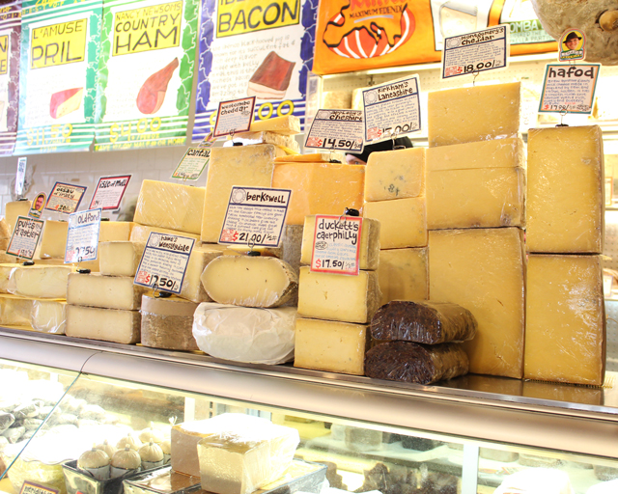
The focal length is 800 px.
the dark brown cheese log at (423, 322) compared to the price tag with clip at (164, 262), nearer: dark brown cheese log
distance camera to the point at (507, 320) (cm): 153
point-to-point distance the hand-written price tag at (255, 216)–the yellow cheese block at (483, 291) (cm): 48
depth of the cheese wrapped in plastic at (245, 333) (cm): 155
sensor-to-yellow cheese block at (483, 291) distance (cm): 156
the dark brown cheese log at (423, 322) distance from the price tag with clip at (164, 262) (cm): 59
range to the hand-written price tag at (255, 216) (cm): 164
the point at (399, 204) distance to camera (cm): 168
